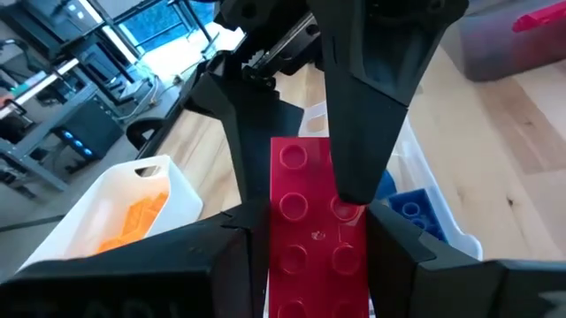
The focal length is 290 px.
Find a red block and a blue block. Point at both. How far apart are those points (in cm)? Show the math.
Red block: at (317, 251), depth ≈ 9.0 cm
Blue block: at (409, 203), depth ≈ 23.3 cm
Offset in the image plane ≈ 9.1 cm
Depth offset = 23.3 - 9.0 = 14.3 cm
Total distance = √(offset in the image plane² + depth offset²) = √(9.1² + 14.3²) = 16.9 cm
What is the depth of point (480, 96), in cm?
31.9
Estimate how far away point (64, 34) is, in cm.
344.4
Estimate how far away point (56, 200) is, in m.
2.843
